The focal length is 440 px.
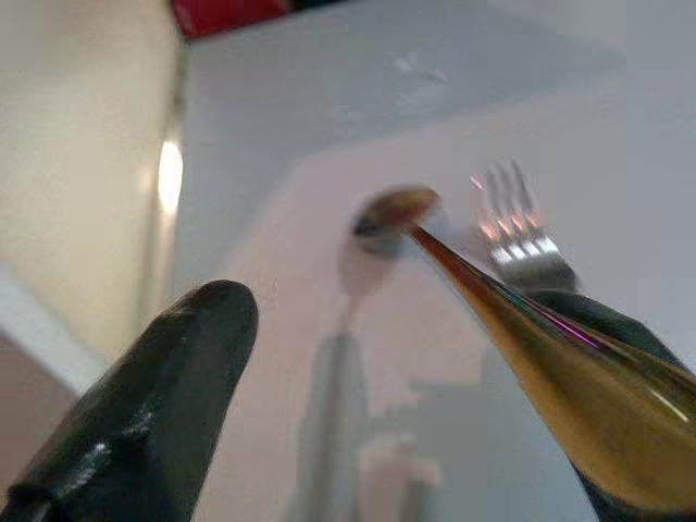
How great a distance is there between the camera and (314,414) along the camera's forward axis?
0.496 feet

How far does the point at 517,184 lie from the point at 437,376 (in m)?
0.112

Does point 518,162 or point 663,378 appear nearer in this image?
point 663,378

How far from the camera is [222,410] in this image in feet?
0.258

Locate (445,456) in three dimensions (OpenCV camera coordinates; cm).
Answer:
(2.9, 5.9, 13.3)

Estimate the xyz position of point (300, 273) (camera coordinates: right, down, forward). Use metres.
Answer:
(-0.022, 0.006, 0.202)

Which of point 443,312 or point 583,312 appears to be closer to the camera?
point 583,312

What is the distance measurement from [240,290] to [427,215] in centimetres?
13.1

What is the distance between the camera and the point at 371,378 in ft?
0.516

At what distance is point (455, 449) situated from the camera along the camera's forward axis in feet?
0.438

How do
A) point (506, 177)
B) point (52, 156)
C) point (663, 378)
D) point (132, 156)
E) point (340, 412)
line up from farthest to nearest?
point (132, 156), point (506, 177), point (52, 156), point (340, 412), point (663, 378)

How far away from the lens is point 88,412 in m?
0.061

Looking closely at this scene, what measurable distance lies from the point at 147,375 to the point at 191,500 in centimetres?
2.2

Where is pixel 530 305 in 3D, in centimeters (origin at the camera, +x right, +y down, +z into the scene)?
(3.2, 0.8, 7.8)

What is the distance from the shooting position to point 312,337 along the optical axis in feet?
0.575

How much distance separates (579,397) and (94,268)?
186mm

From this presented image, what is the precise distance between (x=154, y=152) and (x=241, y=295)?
25.8 cm

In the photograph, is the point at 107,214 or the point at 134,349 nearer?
the point at 134,349

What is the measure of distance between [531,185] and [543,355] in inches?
6.41

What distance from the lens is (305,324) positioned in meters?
0.180

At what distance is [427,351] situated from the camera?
0.160m

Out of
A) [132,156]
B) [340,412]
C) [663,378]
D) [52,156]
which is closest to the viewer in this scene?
[663,378]

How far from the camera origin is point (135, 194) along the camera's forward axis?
0.831ft
